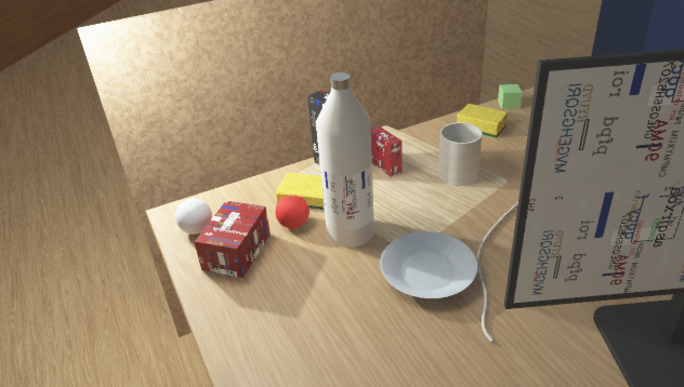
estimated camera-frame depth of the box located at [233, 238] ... 98.8 centimetres
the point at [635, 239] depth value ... 69.7 centimetres
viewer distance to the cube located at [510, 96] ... 139.9 centimetres
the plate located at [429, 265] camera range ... 99.6 centimetres
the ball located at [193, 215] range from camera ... 106.4 centimetres
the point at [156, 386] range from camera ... 171.8 centimetres
